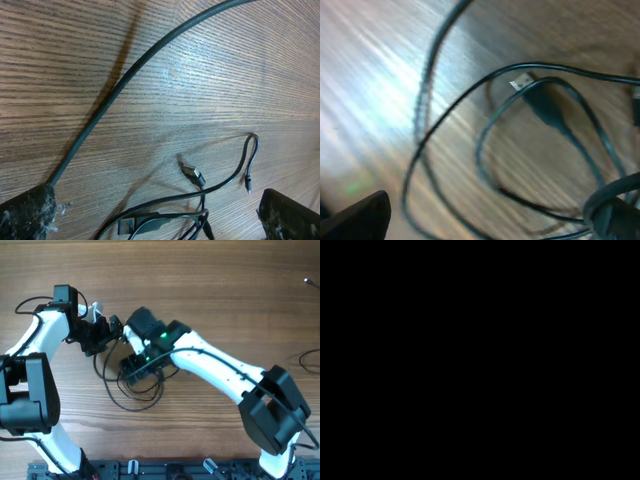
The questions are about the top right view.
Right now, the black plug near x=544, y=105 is 8.0 cm from the gripper tips.
